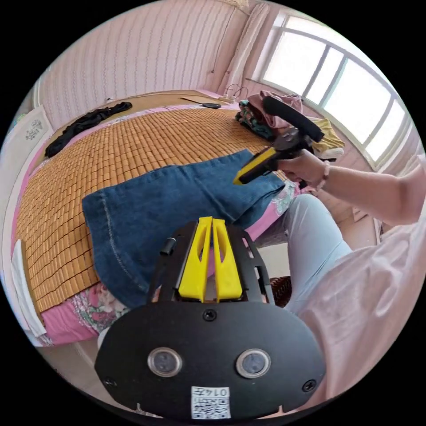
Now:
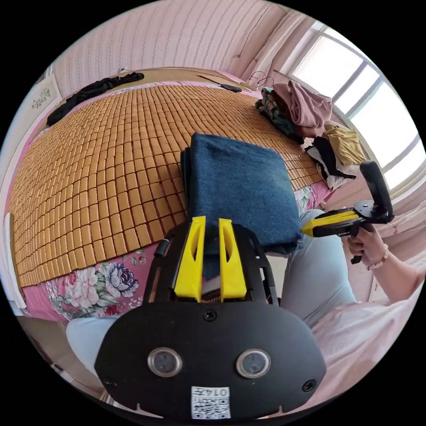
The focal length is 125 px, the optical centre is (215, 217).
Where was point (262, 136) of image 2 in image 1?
[246, 145]
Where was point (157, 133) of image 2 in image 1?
[163, 156]
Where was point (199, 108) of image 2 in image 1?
[190, 130]
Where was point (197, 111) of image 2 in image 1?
[189, 133]
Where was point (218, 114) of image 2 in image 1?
[206, 133]
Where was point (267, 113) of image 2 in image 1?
[247, 123]
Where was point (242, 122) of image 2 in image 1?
[227, 136]
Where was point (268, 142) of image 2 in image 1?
[251, 149]
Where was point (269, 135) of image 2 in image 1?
[251, 142]
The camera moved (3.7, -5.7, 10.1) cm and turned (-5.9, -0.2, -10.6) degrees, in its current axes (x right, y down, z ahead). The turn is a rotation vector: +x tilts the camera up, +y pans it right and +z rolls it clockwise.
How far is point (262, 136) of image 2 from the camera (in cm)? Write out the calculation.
Same point in image 1: (246, 145)
Lens distortion: too large to triangulate
Depth: about 55.2 cm
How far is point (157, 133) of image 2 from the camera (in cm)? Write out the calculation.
Same point in image 1: (163, 156)
Lens distortion: too large to triangulate
Depth: about 37.9 cm
